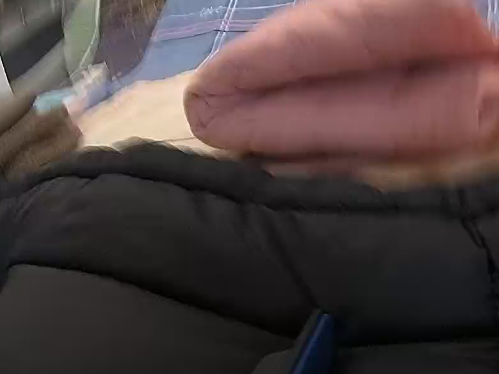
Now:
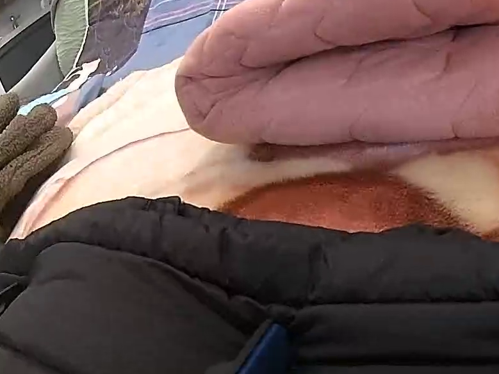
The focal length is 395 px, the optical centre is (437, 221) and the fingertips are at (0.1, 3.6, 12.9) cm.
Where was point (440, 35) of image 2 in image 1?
[391, 71]
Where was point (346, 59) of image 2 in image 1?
[317, 88]
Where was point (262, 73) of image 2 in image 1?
[251, 95]
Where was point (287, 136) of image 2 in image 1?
[269, 146]
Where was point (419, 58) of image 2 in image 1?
[372, 89]
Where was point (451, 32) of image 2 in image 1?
[401, 68]
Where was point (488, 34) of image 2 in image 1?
[429, 71]
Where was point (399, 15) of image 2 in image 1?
[356, 56]
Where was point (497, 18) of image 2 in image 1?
[438, 59]
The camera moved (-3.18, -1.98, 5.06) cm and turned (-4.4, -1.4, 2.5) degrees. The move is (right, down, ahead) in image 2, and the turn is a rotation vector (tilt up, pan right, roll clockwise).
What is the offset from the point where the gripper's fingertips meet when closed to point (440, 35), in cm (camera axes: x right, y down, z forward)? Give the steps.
In image 1: (391, 71)
Lens distortion: too large to triangulate
Estimated depth ≈ 19.9 cm
Right of the camera ≈ 0.2 cm
Down from the camera ≈ -10.1 cm
Offset = (right, down, depth) − fingertips = (0.2, -10.1, 19.9) − (0.1, 3.6, 12.9) = (0.1, -13.7, 7.0) cm
Between the fingers? no
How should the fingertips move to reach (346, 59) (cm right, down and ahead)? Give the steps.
In image 1: (317, 88)
Lens distortion: too large to triangulate
Estimated depth ≈ 19.7 cm
Right of the camera ≈ -4.9 cm
Down from the camera ≈ -8.7 cm
Offset = (right, down, depth) − fingertips = (-4.9, -8.7, 19.7) − (0.1, 3.6, 12.9) = (-5.0, -12.3, 6.8) cm
Between the fingers? no
